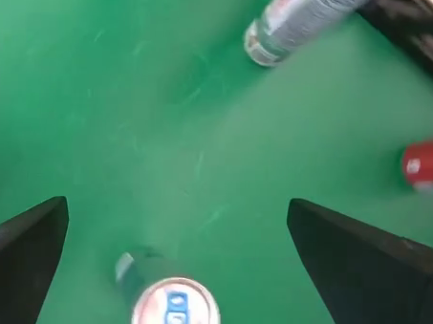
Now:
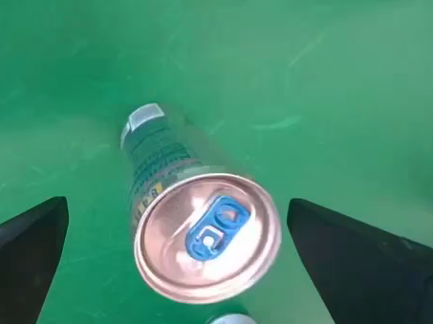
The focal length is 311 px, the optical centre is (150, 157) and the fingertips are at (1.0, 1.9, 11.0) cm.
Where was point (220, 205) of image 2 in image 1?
[172, 298]
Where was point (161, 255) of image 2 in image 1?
out of view
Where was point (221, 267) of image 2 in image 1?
out of view
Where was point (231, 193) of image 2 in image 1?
[174, 291]
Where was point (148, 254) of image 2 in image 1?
out of view
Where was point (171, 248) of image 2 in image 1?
out of view
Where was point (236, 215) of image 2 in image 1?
[184, 301]
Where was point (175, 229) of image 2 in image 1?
[156, 320]
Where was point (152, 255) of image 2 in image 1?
out of view
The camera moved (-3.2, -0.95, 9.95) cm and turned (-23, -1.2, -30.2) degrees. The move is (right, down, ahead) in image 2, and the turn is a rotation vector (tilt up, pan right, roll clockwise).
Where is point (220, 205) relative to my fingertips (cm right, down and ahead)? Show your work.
In image 1: (172, 298)
Lens distortion: small
Corrected for the turn = (172, 298) rotated by (23, 1.2, 30.2) degrees = (139, 164)
Parallax in x = 139 - 220 = -81 px
Pixels from centre = 139 - 150 = -11 px
Depth = (focal length × move right - pixels from centre × move ahead) / parallax = (311 × (-3.2) - (-11) × 9.95) / (-81) = (-995.2 - (-109.45)) / (-81) = -885.75 / (-81) = 10.9 cm
Right of the camera = (x - centre x) × depth / focal length = (220 - 150) × 10.9 / 311 = 2.5 cm
Down from the camera = (y - centre y) × depth / focal length = (205 - 157) × 10.9 / 311 = 1.7 cm
Offset = (right, down, depth) - fingertips = (2.5, 1.7, 10.9) - (1.0, 1.9, 11.0) = (1.5, -0.2, -0.1) cm
Between the fingers? yes
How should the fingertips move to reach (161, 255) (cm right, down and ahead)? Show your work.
In image 1: out of view, so can't triangulate
Estimated depth ≈ 10.9 cm
Right of the camera = (x - centre x) × depth / focal length = (161 - 150) × 10.9 / 311 = 0.4 cm
Down from the camera = (y - centre y) × depth / focal length = (255 - 157) × 10.9 / 311 = 3.4 cm
Offset = (right, down, depth) - fingertips = (0.4, 3.4, 10.9) - (1.0, 1.9, 11.0) = (-0.6, 1.5, -0.1) cm
Between the fingers? maybe
